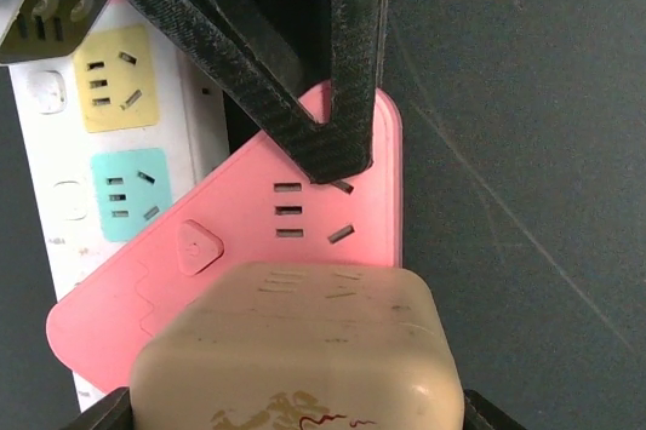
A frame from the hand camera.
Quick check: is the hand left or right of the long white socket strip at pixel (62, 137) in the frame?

Right

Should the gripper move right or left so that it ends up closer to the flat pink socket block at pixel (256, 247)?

Left

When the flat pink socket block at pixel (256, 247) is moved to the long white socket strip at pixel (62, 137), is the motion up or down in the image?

Up

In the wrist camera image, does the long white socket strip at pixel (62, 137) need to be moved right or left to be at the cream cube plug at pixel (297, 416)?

Right

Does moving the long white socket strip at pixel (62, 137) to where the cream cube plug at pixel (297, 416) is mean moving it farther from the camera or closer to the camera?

Closer

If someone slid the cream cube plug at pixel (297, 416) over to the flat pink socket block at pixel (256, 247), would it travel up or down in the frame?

Up

